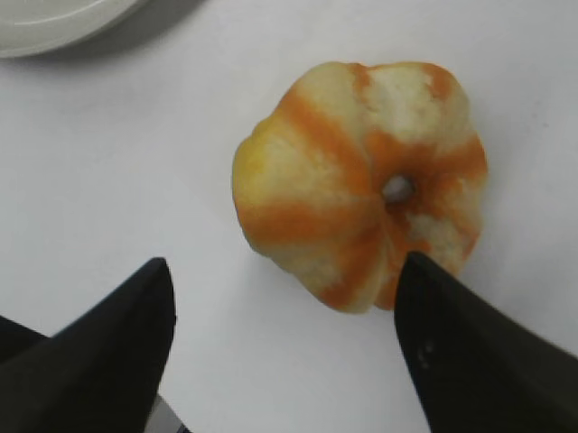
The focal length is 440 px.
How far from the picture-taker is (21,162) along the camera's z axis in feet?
0.681

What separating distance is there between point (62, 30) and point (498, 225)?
0.199 metres

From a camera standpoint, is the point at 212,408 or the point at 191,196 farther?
the point at 212,408

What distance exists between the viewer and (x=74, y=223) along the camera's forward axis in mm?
213

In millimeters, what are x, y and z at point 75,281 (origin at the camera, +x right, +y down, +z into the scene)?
(-107, 41, 222)

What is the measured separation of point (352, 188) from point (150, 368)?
0.080 meters

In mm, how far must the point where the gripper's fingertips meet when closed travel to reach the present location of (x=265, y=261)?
88

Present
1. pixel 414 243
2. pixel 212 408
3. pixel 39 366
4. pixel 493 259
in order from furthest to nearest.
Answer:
pixel 212 408, pixel 493 259, pixel 414 243, pixel 39 366

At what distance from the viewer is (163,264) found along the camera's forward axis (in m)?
0.114

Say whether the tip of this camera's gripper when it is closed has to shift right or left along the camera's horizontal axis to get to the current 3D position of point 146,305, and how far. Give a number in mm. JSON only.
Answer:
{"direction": "left", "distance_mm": 31}

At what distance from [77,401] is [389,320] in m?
0.164

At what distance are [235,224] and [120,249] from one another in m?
0.058

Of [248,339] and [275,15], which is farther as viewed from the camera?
[248,339]

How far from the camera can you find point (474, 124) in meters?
0.180

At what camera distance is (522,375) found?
0.067 meters

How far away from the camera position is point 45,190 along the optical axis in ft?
0.688

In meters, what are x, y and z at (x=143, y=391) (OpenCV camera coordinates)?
(-0.033, 0.042, 0.099)

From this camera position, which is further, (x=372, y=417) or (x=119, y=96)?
(x=372, y=417)

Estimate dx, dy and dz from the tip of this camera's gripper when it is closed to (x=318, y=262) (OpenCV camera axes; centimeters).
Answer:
(1.1, -0.4, 3.3)

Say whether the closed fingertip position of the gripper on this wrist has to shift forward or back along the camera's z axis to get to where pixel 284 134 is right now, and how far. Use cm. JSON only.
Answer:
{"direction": "forward", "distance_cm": 2.4}

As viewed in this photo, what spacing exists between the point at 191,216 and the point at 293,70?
81mm

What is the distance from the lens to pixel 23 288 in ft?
0.746

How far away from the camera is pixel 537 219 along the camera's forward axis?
7.47 inches

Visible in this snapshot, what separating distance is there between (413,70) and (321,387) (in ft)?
0.524

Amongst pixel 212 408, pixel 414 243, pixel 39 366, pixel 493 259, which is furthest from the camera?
pixel 212 408

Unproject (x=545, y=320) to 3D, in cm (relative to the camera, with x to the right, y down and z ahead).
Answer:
(11.5, 5.5, 20.3)

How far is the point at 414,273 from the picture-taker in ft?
0.346
